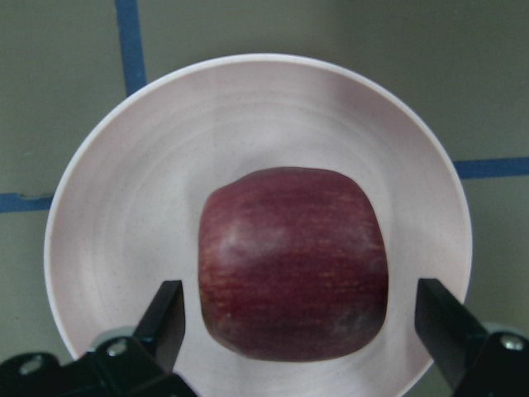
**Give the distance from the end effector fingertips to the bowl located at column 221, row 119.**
Approximately 8.4 cm

